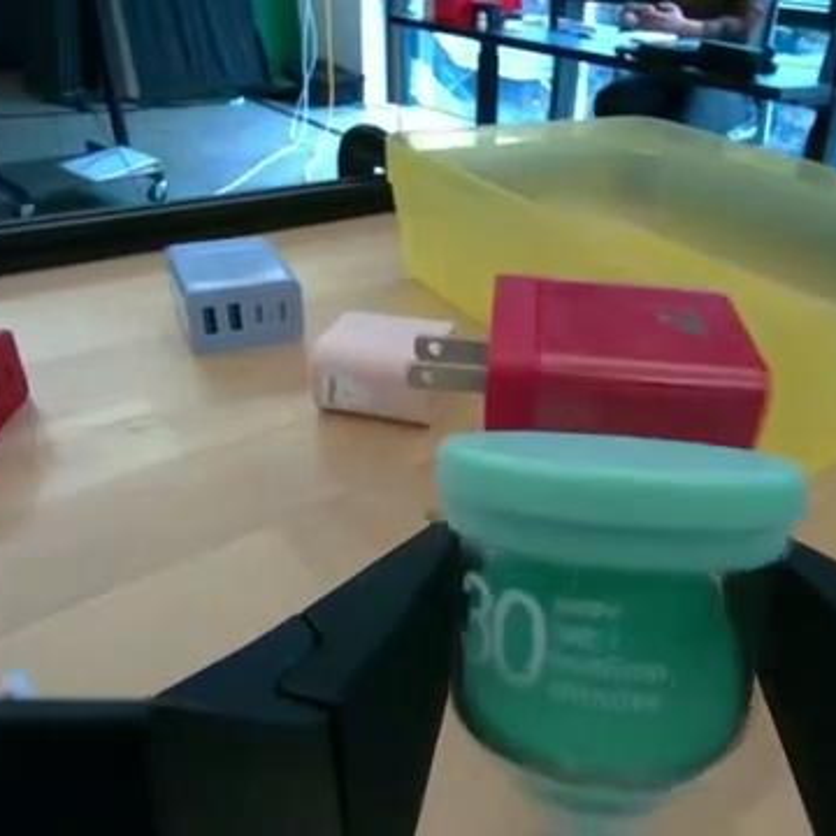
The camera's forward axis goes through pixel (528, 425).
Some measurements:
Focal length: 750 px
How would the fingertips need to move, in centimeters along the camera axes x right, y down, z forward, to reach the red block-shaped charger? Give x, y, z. (0.9, -3.2, 3.9)
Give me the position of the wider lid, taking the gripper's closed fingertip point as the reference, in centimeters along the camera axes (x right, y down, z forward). (-0.1, -1.1, -3.4)
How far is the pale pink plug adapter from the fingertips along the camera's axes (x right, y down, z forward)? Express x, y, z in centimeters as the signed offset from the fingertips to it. (-5.8, -3.9, 14.8)
